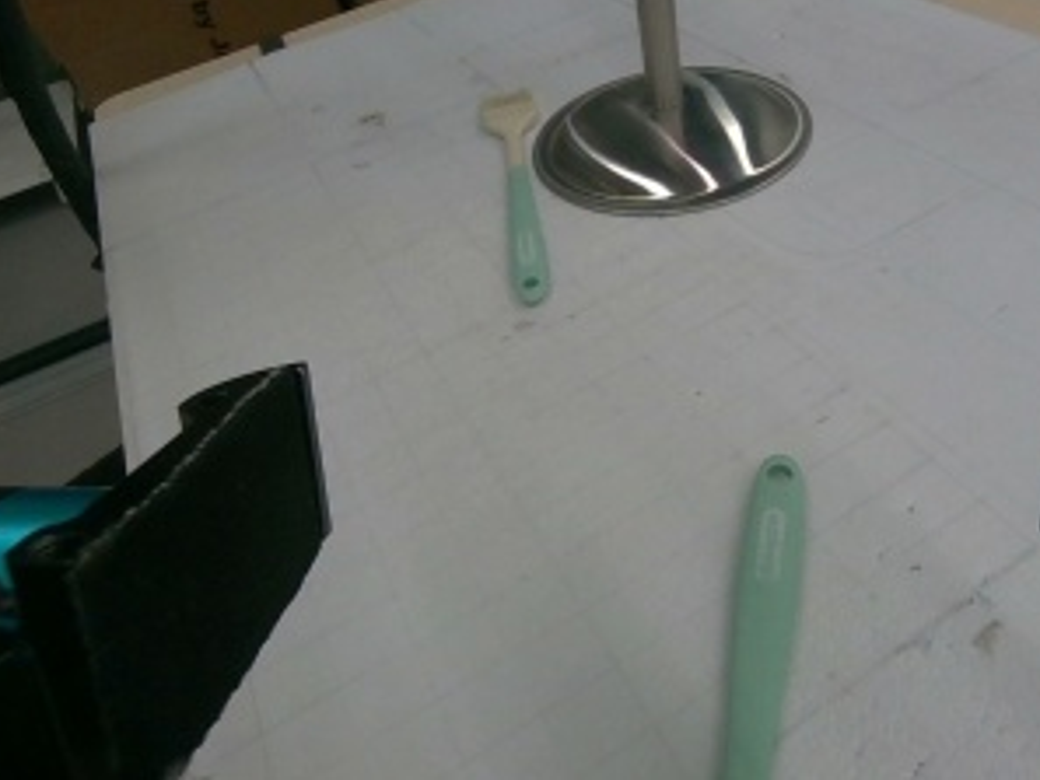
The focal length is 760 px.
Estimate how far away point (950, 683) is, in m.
0.194
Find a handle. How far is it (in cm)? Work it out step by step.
Position in the image: (768, 571)
Endpoints: (736, 615), (796, 620)
Apparent size = √((796 − 736)² + (620 − 615)²) = 60 px
Actual size ≈ 1.6 cm
Distance from the camera = focal length × actual size ÷ apparent size = 760 × 1.6 ÷ 60 = 20.3 cm
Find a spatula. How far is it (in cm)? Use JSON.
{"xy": [505, 113], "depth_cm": 44.5}
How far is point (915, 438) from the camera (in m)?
0.248
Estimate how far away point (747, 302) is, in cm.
30.6
